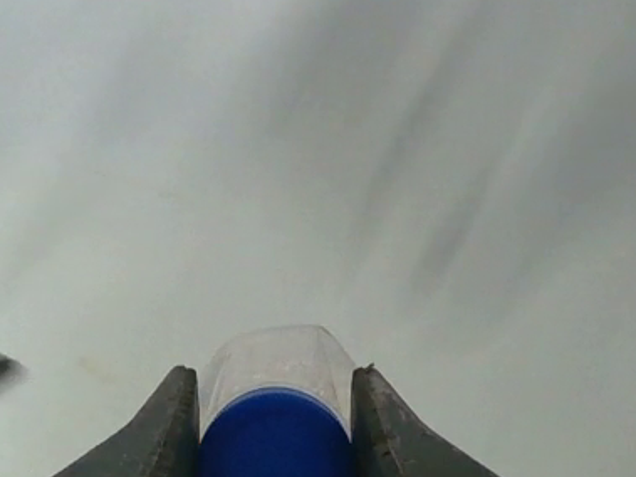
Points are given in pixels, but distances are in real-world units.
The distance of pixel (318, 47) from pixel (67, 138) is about 224mm.
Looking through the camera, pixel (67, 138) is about 614mm away.
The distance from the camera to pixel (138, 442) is 101mm.
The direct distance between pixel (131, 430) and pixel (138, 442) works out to 3mm.
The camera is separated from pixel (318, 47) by 596mm.
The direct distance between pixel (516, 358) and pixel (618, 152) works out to 161mm.
